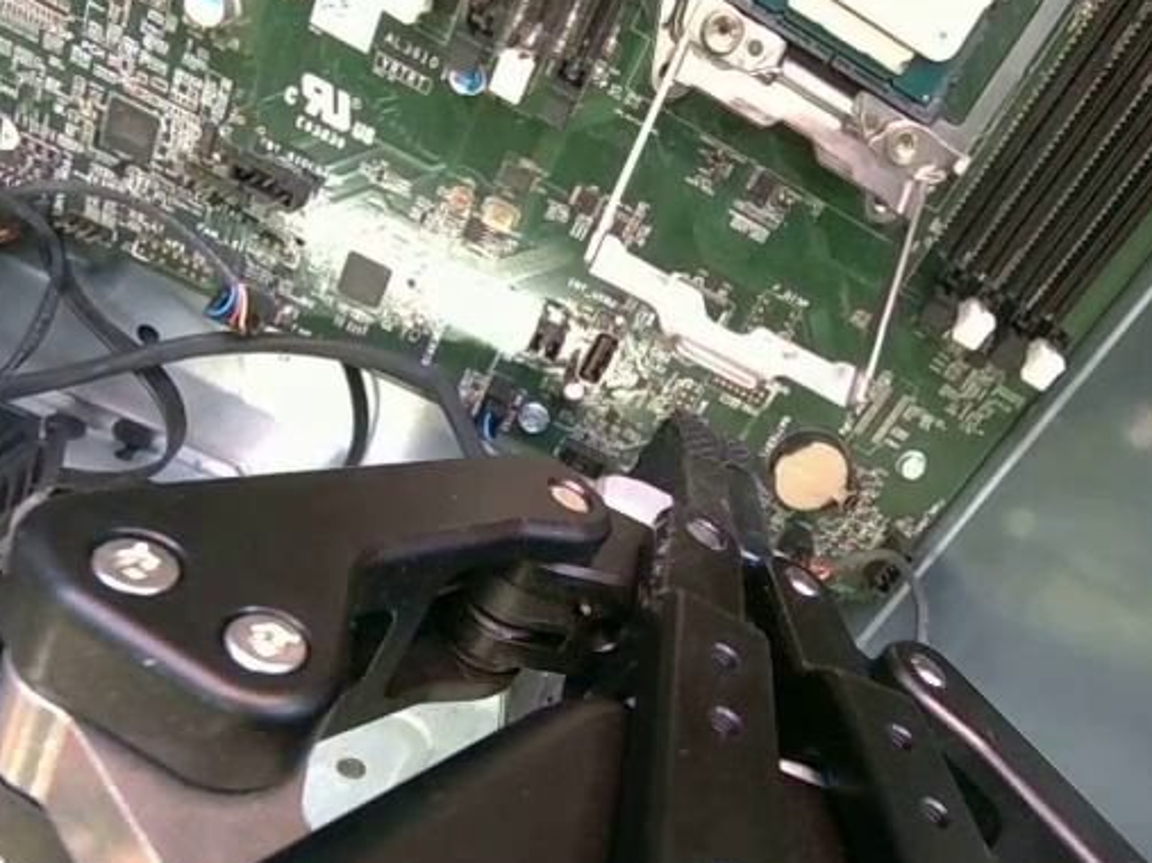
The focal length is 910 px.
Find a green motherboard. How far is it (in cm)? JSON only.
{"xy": [423, 219], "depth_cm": 20.9}
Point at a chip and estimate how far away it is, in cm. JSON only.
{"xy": [130, 128], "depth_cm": 20.0}
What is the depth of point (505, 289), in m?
0.218
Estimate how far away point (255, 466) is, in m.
0.258
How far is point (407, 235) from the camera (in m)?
0.211
